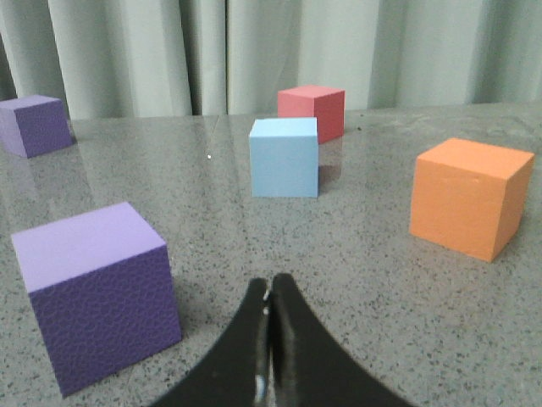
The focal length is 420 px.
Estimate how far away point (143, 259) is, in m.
0.20
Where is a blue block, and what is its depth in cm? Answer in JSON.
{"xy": [284, 157], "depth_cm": 37.4}
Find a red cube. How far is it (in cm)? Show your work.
Location: (312, 109)
Endpoints: (278, 112), (344, 115)
Span in the image = √((344 − 278)² + (115 − 112)²) = 66 px
True span ≈ 8.6 cm
Distance from the camera = focal length × true span / span in the image = 420 × 8.6 / 66 = 54.7 cm
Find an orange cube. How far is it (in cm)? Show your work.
Location: (469, 194)
Endpoints: (412, 186), (522, 209)
Span in the image = √((522 − 412)² + (209 − 186)²) = 112 px
True span ≈ 8.0 cm
Distance from the camera = focal length × true span / span in the image = 420 × 8.0 / 112 = 30.0 cm
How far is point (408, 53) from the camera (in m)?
0.71
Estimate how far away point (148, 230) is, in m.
0.22
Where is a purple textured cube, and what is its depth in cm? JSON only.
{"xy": [97, 293], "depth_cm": 19.0}
